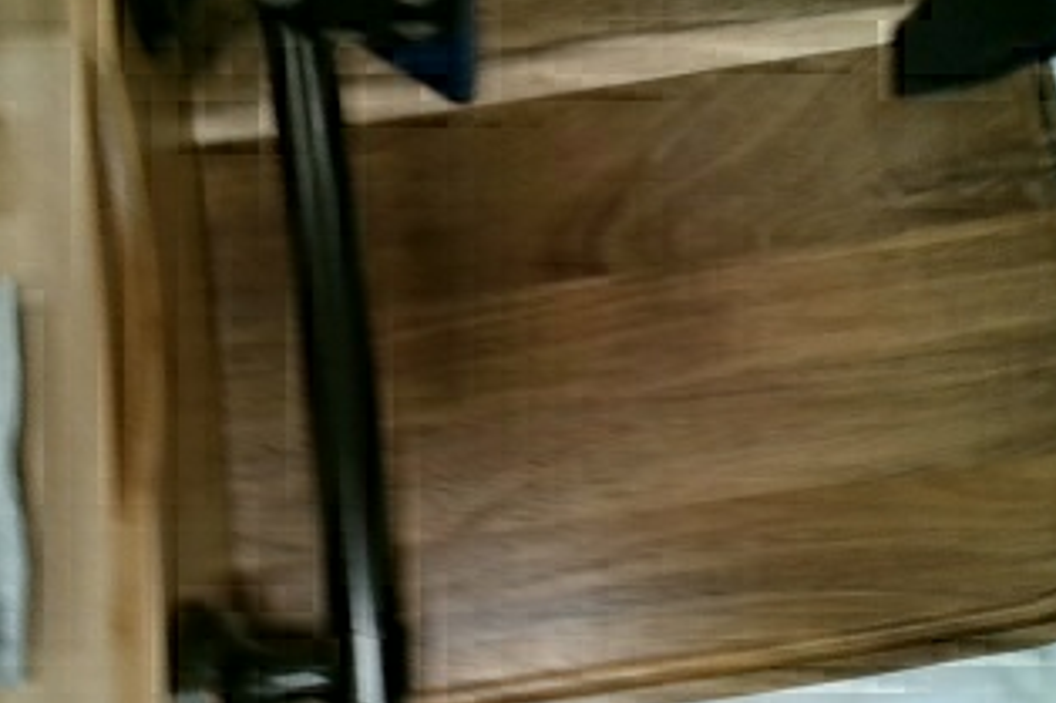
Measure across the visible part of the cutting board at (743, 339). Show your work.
Physical size ~ 22.2 cm
Opposite edges: (702, 74), (796, 682)
Size in the image = sqrt((796 - 702)**2 + (682 - 74)**2) = 615 px
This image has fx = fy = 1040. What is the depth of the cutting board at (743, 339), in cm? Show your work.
Distance from the camera = focal length * physical size / size in the image = 1040 * 22.2 / 615 = 37.5 cm
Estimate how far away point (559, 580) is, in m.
0.356
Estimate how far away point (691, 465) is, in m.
0.363
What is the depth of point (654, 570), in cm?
35.6
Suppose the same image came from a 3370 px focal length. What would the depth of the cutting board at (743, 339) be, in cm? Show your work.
Distance from the camera = focal length * physical size / size in the image = 3370 * 22.2 / 615 = 121.6 cm
